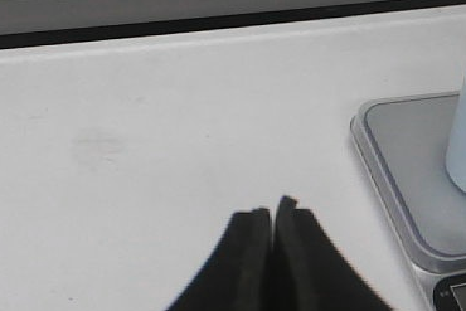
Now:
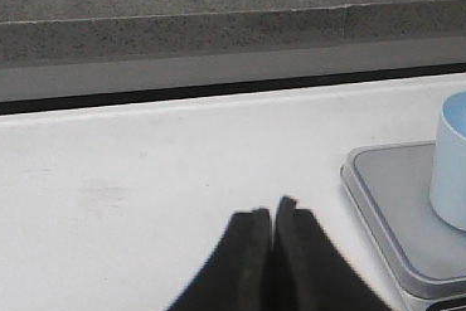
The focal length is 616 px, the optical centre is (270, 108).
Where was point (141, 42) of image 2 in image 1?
out of view
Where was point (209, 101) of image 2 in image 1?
[211, 35]
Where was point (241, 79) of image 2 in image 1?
[245, 11]
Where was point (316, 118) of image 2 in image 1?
[326, 57]
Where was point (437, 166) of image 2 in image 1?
[457, 133]
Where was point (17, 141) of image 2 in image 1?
[4, 82]
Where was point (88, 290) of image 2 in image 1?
[83, 256]
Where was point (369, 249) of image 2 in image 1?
[378, 212]
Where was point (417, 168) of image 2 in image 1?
[433, 124]
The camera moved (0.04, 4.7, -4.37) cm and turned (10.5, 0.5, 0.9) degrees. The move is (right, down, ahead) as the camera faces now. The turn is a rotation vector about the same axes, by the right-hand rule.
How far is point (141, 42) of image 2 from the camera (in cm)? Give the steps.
Match in image 1: out of view, so can't triangulate
Depth by eye ~ 57.5 cm
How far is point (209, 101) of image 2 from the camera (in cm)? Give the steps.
Match in image 1: (211, 35)
Lens distortion: small
Without the rotation = (211, 35) rotated by (-10.5, -0.5, -0.9) degrees = (206, 149)
Disparity in y = 149 - 101 = 48 px
Pixels from centre = 149 - 108 = 41 px
Depth = (focal length * move down - pixels from centre * move ahead) / disparity = (616 * 4.7 - 41 * (-4.37)) / 48 = (2895.2 - (-179.17)) / 48 = 3074.37 / 48 = 64.0 cm
